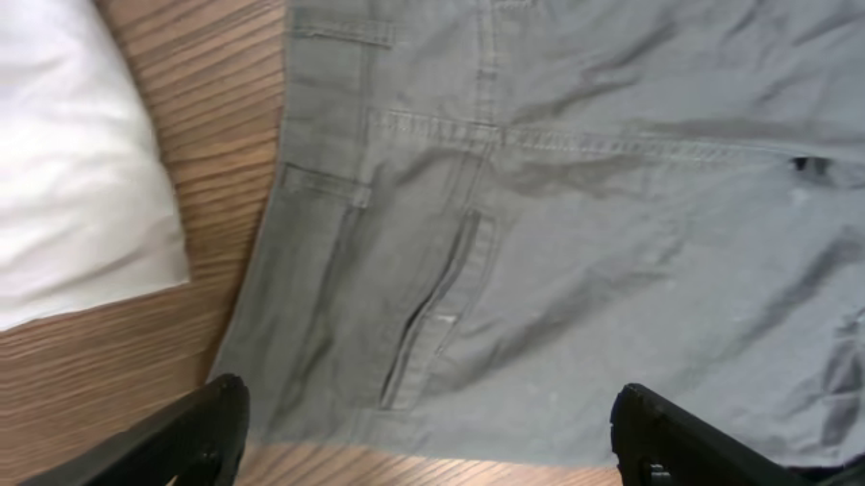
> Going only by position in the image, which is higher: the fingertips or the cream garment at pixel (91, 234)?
The cream garment at pixel (91, 234).
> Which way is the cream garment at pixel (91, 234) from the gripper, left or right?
Left.
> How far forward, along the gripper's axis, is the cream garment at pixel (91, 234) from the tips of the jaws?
3.4 in.
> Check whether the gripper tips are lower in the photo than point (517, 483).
No.
